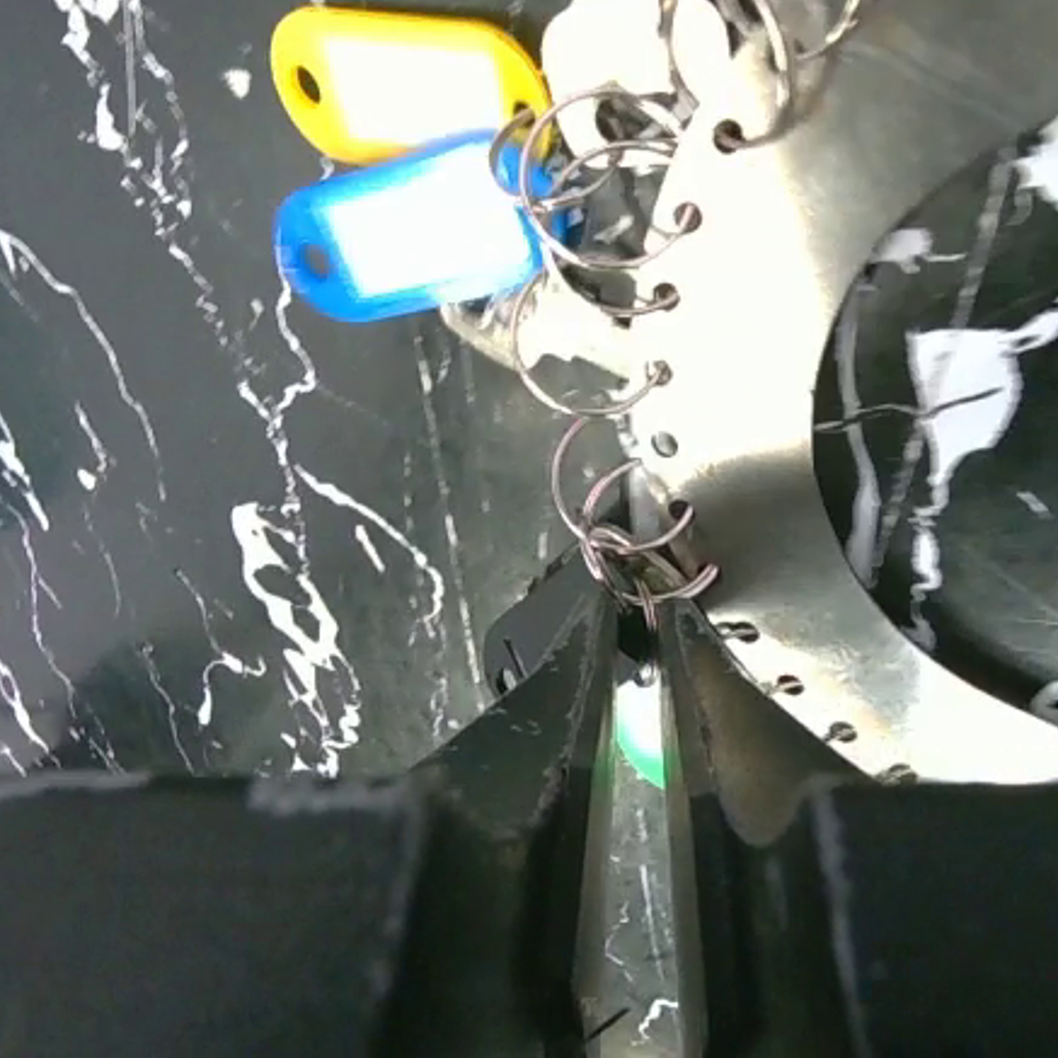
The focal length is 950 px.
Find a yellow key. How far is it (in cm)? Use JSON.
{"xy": [407, 71], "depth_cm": 13.0}
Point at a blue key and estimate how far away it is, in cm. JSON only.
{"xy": [407, 250], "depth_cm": 13.9}
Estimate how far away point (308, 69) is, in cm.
13.8
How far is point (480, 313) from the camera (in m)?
0.150
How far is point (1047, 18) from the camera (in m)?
0.095
